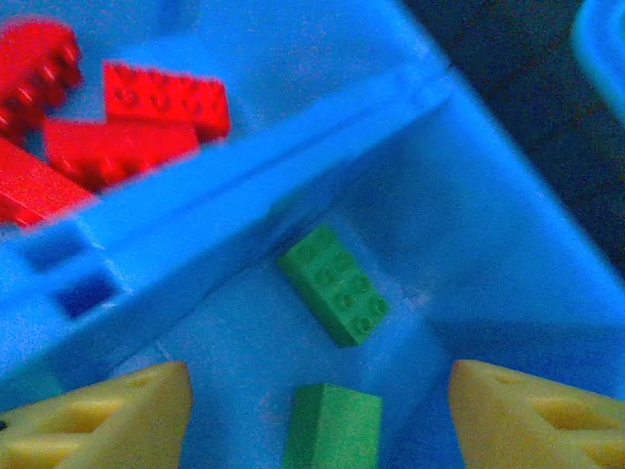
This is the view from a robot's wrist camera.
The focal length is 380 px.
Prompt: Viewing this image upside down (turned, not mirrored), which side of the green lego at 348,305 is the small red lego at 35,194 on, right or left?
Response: right

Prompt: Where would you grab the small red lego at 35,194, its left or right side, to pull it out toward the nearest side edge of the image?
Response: left

